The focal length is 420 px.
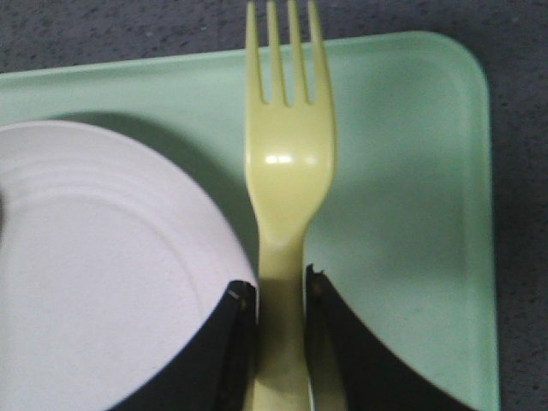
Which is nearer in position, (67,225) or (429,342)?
(429,342)

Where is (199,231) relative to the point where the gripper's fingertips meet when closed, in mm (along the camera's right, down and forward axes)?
(-40, -13, 100)

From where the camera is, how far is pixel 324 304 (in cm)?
9.5

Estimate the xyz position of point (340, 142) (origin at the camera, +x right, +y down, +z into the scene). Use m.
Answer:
(0.034, -0.026, 0.210)

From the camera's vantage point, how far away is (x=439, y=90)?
20.4 cm

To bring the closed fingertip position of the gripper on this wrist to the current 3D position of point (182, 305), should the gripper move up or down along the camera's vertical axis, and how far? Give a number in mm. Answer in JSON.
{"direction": "down", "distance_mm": 25}

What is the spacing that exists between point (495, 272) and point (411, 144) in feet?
0.238

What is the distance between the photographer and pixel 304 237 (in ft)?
0.357

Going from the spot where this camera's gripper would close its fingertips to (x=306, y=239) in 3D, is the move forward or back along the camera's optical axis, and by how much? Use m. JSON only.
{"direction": "forward", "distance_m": 0.096}

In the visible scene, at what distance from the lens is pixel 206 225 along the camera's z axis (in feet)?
0.695

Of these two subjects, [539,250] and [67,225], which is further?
[67,225]

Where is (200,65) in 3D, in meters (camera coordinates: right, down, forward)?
(-0.036, -0.066, 0.215)

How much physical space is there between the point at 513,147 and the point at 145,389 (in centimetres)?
19.8

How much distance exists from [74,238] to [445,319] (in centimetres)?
19.3

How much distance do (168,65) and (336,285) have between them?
0.459 ft

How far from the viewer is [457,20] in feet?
0.674

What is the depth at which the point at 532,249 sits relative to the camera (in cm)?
20.0

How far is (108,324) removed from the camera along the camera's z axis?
0.223 meters

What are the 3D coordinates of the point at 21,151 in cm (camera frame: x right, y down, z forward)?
(-13.2, -2.3, 22.5)

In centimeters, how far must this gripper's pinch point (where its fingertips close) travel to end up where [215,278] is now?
10.2

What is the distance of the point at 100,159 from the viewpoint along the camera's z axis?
0.222 m

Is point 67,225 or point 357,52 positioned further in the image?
point 67,225

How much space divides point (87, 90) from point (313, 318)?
0.189 metres

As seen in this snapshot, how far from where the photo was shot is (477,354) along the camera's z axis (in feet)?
0.657

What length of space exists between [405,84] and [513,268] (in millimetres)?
101
